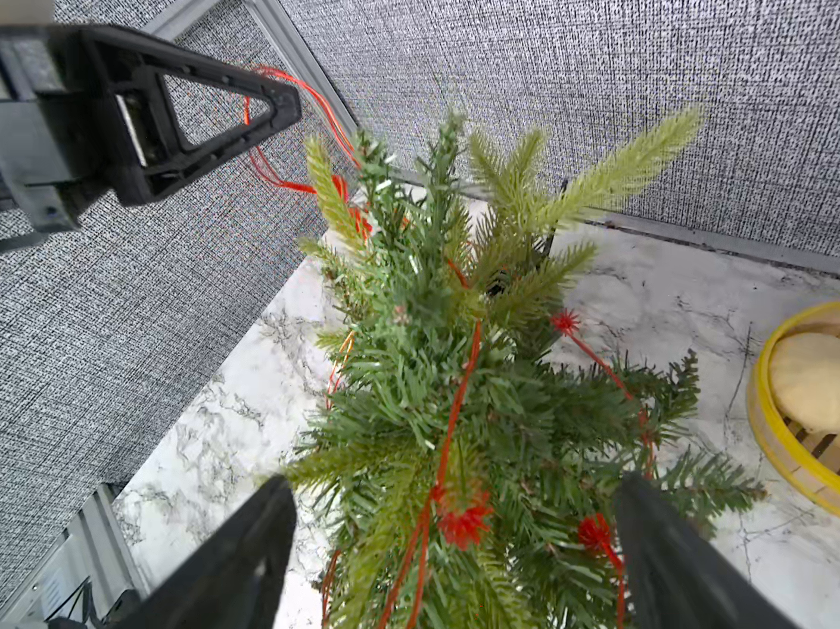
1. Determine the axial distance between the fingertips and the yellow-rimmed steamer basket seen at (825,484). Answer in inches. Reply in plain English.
Depth-wise, along the approach, the yellow-rimmed steamer basket seen at (825,484) lies in front of the fingers by 5.7 in.
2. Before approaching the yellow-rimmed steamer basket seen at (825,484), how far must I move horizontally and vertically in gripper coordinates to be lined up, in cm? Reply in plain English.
The in-plane displacement from the gripper axis to the yellow-rimmed steamer basket seen at (825,484) amounts to 28.0 cm right and 18.2 cm down.
